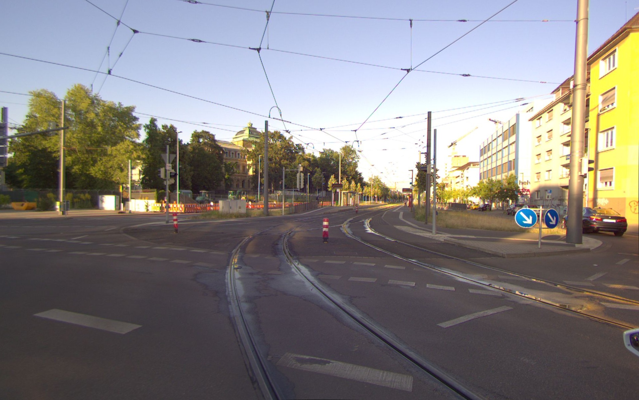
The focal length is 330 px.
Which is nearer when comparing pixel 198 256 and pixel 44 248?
pixel 198 256

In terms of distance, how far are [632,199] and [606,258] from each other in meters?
25.0

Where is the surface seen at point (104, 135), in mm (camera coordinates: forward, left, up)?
(60804, 40474, 11962)

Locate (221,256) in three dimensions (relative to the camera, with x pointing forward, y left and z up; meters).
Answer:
(8.14, 2.49, -1.29)

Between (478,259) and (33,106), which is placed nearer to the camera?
(478,259)

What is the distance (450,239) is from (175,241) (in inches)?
362

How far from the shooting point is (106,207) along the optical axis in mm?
39568

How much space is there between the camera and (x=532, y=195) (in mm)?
53072

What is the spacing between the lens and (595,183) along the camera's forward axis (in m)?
30.5

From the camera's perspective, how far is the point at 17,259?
23.6 ft

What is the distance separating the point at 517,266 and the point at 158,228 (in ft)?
43.4

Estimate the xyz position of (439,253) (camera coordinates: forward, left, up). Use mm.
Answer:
(9020, -3238, -1345)

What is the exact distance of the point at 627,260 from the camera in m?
8.15

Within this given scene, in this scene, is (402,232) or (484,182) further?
(484,182)

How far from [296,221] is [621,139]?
89.4 ft

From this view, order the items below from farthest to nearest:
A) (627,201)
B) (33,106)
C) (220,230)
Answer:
(33,106) > (627,201) > (220,230)

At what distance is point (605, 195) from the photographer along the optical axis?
1123 inches

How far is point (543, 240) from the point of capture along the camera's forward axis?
12.0 meters

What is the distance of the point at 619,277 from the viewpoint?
21.4 ft

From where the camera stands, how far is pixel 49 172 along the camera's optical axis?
6118 cm

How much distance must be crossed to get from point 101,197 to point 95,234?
37.0 m

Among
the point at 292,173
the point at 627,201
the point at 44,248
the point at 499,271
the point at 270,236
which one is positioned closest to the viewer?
the point at 499,271

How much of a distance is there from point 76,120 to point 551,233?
77.5m
